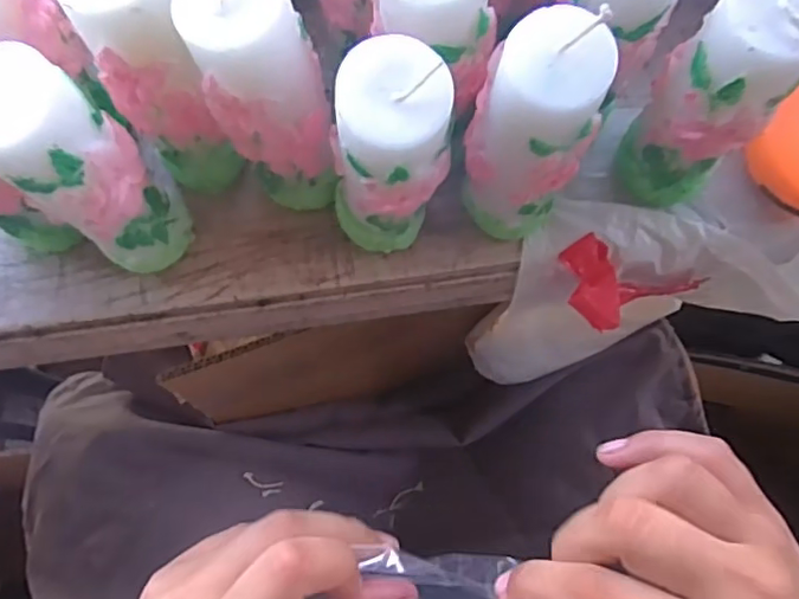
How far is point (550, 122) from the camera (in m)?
0.235
